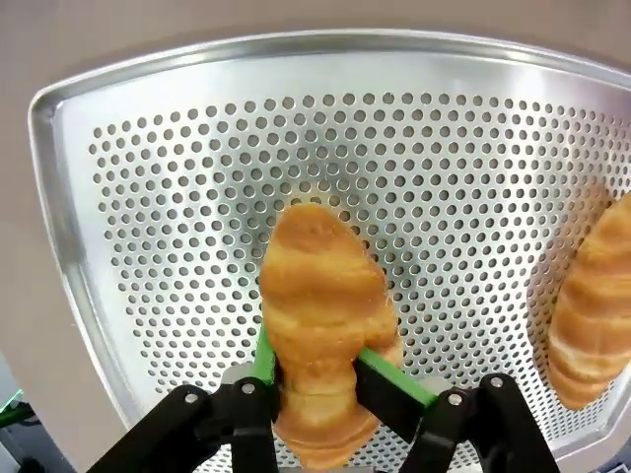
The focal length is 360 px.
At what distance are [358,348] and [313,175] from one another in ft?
0.239

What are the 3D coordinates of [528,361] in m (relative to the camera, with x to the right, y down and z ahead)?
(0.134, 0.074, 0.190)

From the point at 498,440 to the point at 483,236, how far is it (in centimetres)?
10.4

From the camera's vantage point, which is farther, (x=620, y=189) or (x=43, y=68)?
(x=620, y=189)

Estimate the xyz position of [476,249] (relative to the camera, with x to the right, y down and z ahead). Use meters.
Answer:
(0.078, 0.003, 0.162)

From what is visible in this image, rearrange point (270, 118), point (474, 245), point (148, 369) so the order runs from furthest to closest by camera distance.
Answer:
point (148, 369) > point (474, 245) > point (270, 118)

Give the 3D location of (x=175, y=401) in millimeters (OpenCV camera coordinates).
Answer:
(-41, 46, 92)

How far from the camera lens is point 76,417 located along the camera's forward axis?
7.95 inches

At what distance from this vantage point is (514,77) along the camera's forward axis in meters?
0.132

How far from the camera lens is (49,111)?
129 mm

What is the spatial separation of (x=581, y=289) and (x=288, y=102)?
171 mm

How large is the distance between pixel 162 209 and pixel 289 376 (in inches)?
3.66

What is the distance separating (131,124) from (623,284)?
0.249m

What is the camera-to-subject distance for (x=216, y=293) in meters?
0.166

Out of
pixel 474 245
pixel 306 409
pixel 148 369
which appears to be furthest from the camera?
pixel 148 369

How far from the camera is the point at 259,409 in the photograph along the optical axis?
0.289ft

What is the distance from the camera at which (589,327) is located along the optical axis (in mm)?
143

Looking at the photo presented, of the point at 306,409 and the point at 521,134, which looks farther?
the point at 521,134

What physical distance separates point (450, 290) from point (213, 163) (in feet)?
0.415

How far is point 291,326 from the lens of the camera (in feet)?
0.364

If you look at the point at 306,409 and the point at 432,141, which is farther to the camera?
the point at 432,141

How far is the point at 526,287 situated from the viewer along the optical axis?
0.170 metres

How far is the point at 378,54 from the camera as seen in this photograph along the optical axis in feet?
0.425
